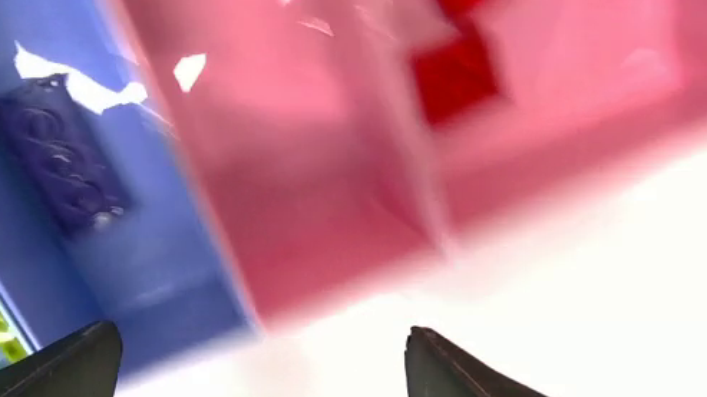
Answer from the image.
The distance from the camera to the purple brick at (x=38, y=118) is 9.3in.
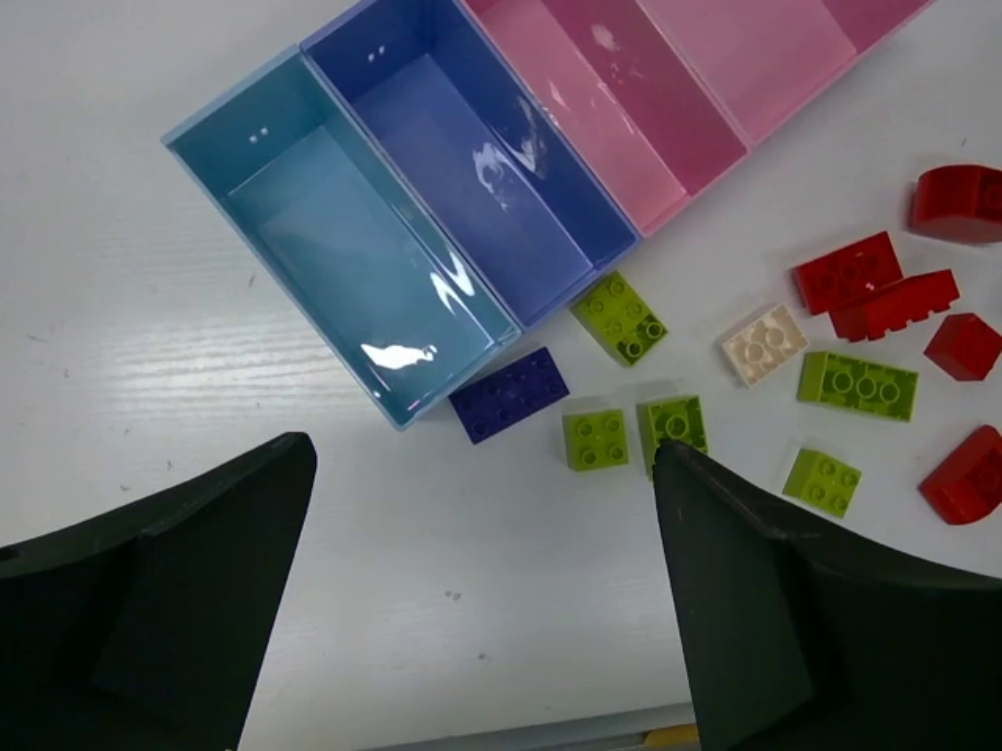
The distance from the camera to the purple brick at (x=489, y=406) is 13.7in.
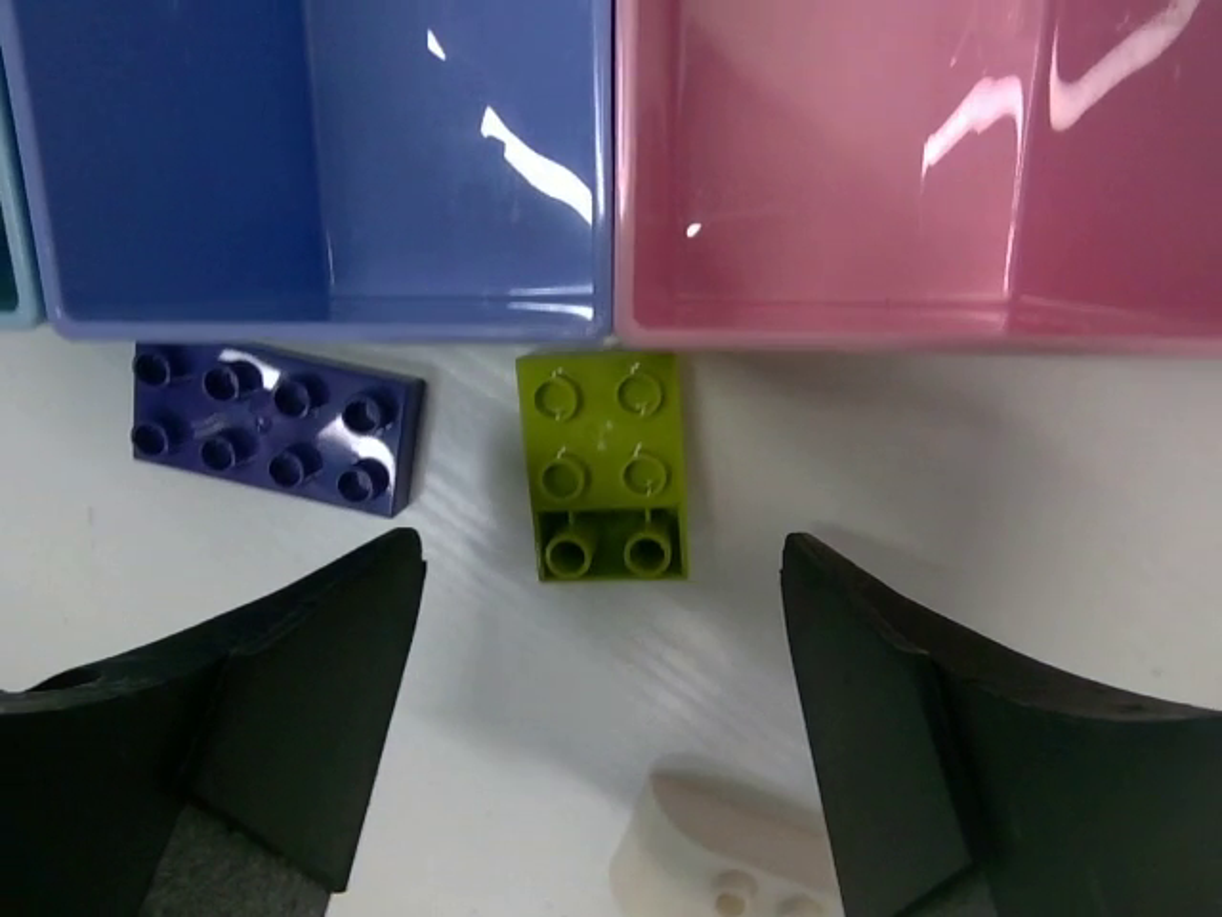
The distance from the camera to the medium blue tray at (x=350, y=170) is 6.1in.
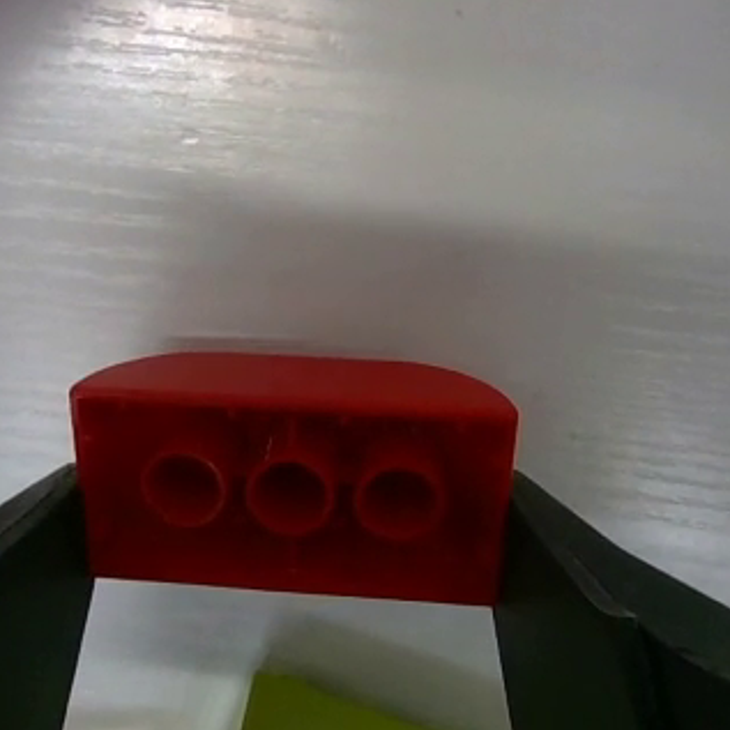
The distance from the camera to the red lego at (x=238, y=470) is 5.1in.
